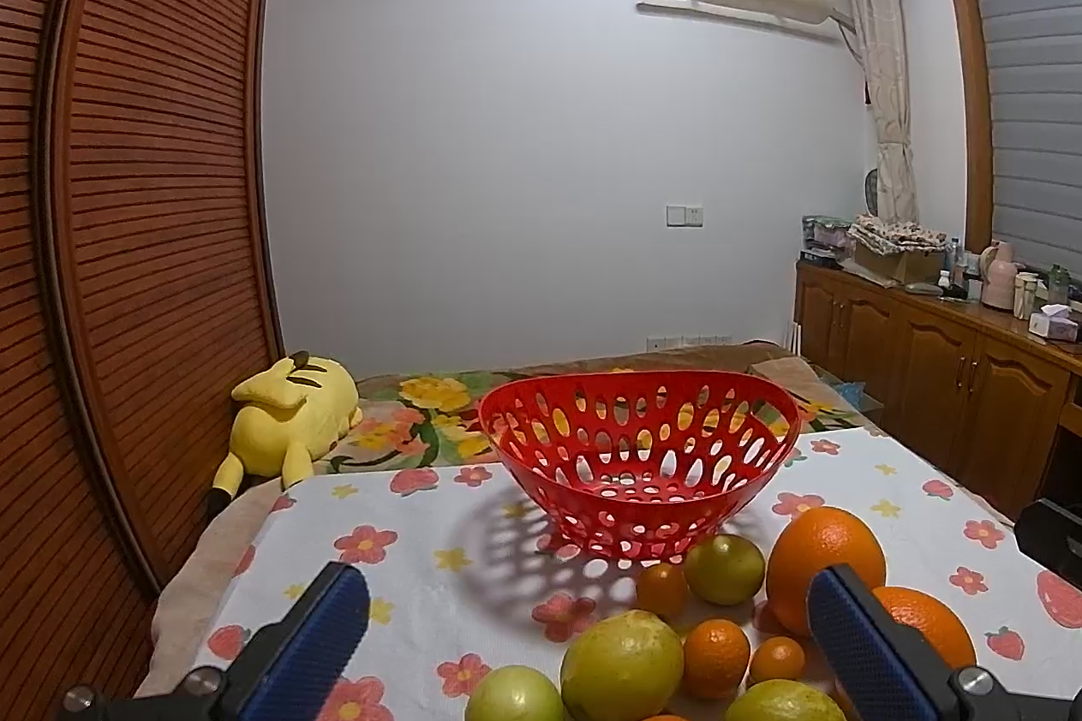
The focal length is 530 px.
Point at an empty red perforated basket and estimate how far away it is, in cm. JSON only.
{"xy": [638, 438], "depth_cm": 50.1}
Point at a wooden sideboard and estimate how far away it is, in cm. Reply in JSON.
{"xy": [981, 378], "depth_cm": 127.0}
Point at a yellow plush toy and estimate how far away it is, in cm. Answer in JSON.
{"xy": [287, 404], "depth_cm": 90.4}
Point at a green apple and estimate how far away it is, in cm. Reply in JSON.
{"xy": [514, 714], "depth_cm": 20.9}
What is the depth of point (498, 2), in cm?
163.5
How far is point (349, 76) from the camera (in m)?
1.653
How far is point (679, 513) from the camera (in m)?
0.309
